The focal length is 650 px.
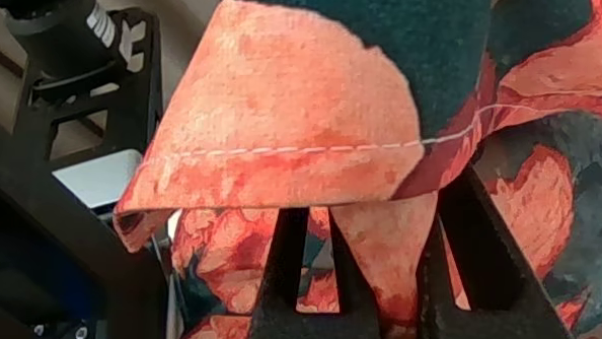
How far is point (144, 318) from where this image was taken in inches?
18.79

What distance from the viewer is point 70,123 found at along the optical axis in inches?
25.59

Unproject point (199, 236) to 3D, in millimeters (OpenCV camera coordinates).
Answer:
(-78, 51, 503)

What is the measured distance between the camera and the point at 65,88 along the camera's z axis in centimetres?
67.1

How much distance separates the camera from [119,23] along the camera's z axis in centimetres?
69.2

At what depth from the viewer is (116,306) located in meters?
0.45

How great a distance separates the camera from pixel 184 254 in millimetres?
506

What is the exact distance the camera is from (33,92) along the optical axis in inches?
26.62

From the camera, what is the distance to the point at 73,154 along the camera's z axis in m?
0.61

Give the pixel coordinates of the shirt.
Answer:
(327, 102)
